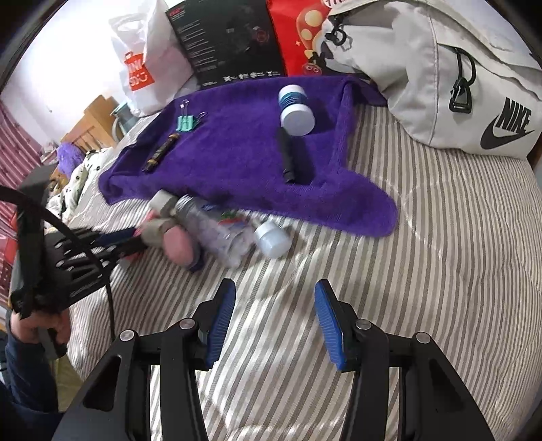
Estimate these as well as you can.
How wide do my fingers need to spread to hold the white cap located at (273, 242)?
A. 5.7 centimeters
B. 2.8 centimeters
B.
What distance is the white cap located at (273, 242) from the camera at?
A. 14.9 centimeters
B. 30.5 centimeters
A.
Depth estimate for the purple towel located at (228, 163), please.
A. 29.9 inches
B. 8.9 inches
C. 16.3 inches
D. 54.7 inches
B.
